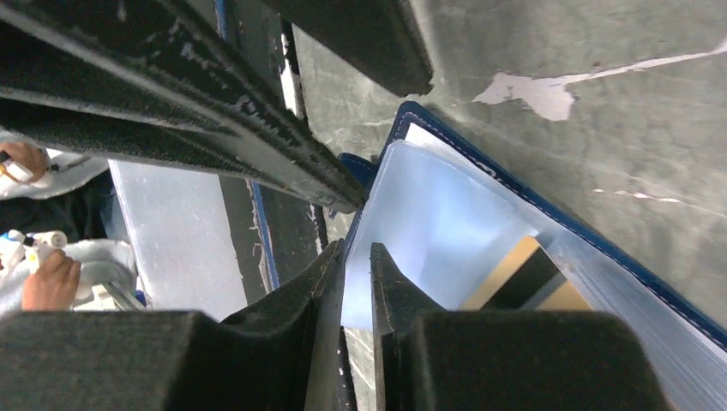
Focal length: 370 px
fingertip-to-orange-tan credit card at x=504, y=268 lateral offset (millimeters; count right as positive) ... 51
